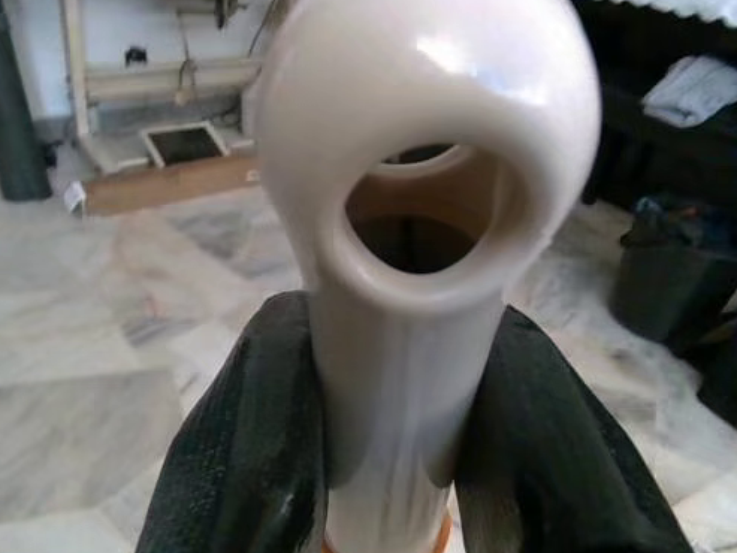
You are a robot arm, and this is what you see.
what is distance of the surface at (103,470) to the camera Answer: About 39.2 in.
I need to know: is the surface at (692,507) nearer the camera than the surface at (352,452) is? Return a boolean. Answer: False
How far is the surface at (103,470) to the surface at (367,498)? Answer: About 41.4 in.
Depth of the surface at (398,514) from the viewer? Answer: About 3.5 in.
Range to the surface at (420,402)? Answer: About 2.7 in.
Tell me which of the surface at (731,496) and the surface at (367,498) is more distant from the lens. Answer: The surface at (731,496).
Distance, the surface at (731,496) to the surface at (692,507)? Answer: About 3.5 in.
